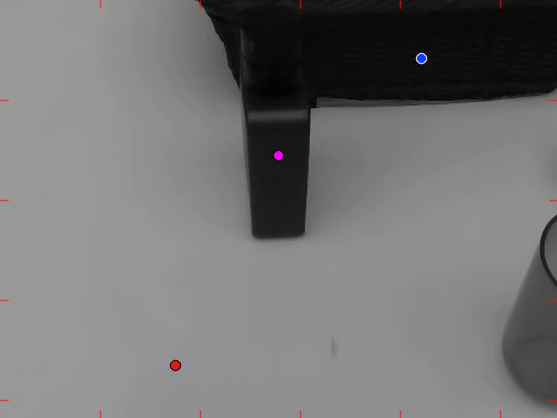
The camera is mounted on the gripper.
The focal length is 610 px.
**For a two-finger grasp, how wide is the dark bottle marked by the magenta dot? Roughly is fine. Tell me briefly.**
Around 0.04 m, I'd say.

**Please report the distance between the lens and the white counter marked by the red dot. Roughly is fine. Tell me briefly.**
Around 0.36 m.

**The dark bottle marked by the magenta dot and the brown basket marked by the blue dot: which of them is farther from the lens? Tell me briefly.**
That would be the brown basket.

